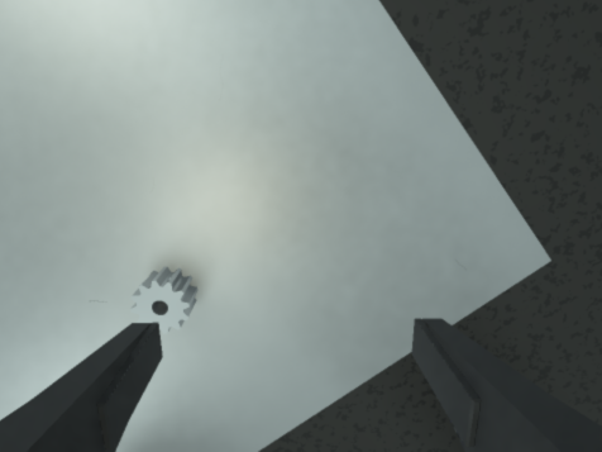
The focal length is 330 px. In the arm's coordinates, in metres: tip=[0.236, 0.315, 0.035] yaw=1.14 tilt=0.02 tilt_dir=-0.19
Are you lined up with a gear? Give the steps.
Gear: pixel (167, 291)
Spot straight below the gripper: (283, 237)
Offset right in the image ≈ -0.067 m
Offset up in the image ≈ -0.025 m
Image right, in the arm's axes = (cos(yaw), sin(yaw)) = (cos(1.14), sin(1.14)) = (0.418, 0.909)
Image up, in the arm's axes = (-sin(yaw), cos(yaw)) = (-0.909, 0.418)
Move = offset right × image right + offset up × image up = -0.067 × (0.418, 0.909) + (-0.025) × (-0.909, 0.418) = (-0.005, -0.071) m
Goal = tip + move = (0.236, 0.315) + (-0.005, -0.071) = (0.231, 0.244) m
Length of the move = √((-0.005)² + (-0.071)²) = 0.071 m
Lined up (within 0.02 m)? 0.071 ≥ 0.02, so no
